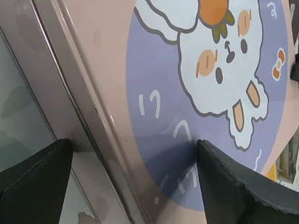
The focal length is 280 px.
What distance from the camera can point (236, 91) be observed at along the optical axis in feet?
0.559

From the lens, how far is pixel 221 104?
16.1 centimetres

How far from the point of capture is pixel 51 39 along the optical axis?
0.329 feet

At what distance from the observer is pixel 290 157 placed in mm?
401

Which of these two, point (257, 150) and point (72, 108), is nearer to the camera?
point (72, 108)

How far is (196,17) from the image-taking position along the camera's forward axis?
0.139 m

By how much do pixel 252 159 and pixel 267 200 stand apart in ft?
0.414

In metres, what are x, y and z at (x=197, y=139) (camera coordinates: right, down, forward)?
(0.025, 0.014, 0.149)

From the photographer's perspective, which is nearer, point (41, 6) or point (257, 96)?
point (41, 6)

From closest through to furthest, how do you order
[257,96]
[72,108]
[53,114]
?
[72,108], [53,114], [257,96]

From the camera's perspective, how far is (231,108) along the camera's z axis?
0.552 feet

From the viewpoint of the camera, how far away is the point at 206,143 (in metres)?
0.135

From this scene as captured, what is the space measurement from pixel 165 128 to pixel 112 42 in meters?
0.047

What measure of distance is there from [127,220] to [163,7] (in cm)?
10.0

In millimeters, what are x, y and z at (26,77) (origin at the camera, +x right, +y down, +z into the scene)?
(-61, -17, 138)

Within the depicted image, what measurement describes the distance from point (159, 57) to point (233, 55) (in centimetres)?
6.2

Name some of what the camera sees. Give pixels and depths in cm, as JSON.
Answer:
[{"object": "rabbit-and-carrot lid", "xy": [201, 53], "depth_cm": 14.5}]

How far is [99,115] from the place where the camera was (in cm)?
10.8
